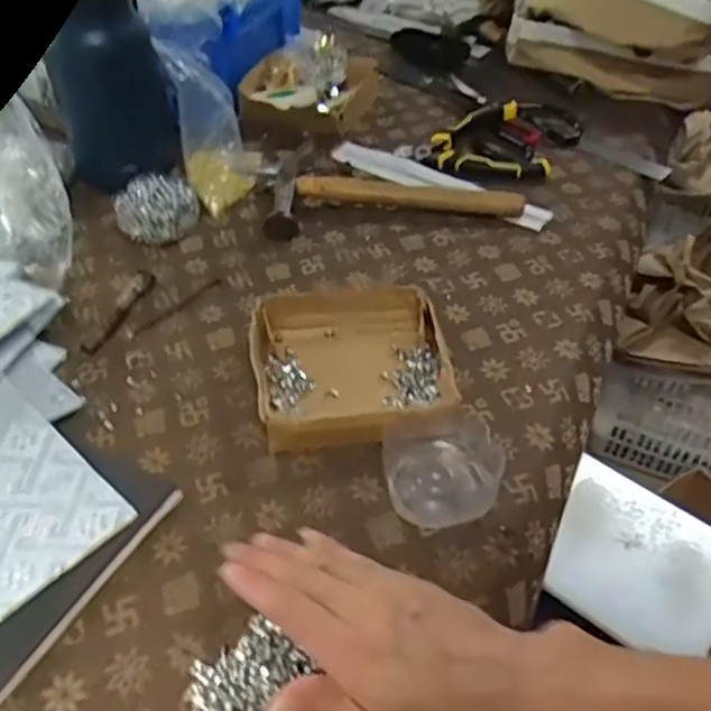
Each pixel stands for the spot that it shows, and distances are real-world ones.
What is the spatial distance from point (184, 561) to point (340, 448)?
124mm

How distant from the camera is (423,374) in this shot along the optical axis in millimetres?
507

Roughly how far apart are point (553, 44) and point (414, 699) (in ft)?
2.617

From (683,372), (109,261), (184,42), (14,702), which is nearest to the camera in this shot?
(14,702)

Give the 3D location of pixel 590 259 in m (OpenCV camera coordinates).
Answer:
(0.213, -0.087, 0.613)

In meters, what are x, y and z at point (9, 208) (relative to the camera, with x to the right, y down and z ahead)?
(-0.296, -0.126, 0.581)

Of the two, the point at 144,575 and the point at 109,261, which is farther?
the point at 109,261

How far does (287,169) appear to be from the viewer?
2.172 feet

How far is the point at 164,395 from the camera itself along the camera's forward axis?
1.650ft

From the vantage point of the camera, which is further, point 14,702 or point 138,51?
point 138,51

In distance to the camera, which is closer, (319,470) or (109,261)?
(319,470)

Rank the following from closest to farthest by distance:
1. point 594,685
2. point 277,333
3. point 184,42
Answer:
point 594,685 → point 277,333 → point 184,42

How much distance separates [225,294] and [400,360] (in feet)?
0.555

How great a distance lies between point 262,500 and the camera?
441 mm

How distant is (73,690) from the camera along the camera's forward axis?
36.2 centimetres

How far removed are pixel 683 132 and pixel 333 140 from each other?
0.876 metres

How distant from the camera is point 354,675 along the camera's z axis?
0.324 metres

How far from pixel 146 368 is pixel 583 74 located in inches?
25.27

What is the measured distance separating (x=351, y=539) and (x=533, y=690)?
0.144 m

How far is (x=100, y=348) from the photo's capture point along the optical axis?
1.748 feet

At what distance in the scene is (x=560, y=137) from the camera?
0.757 m

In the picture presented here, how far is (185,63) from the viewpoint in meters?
0.643

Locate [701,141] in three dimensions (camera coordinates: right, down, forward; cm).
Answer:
(68.4, -42.2, 133.9)
